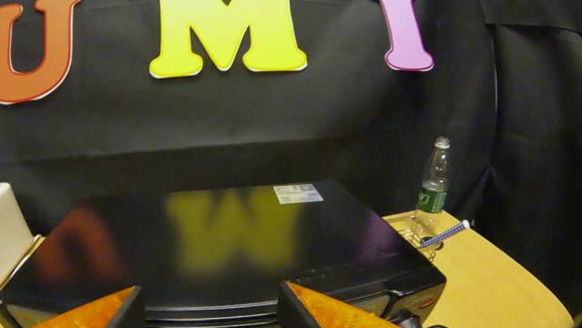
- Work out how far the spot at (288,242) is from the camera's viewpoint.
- 0.202 m.
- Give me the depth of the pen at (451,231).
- 0.329 m.
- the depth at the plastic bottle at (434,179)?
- 0.478 m.
